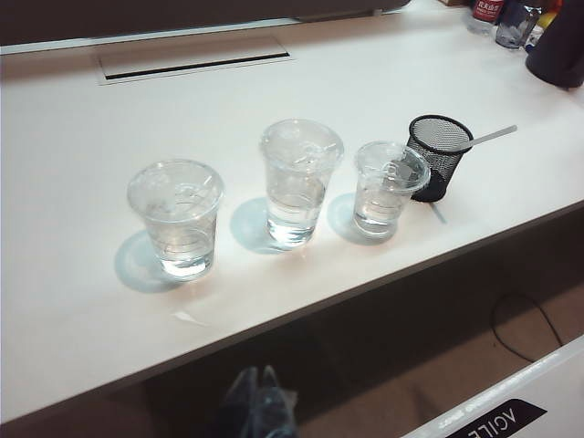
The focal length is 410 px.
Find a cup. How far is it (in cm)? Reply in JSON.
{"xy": [175, 195], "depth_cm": 42.8}
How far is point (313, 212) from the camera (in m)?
0.51
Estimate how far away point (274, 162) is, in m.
0.45
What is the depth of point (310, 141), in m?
0.47
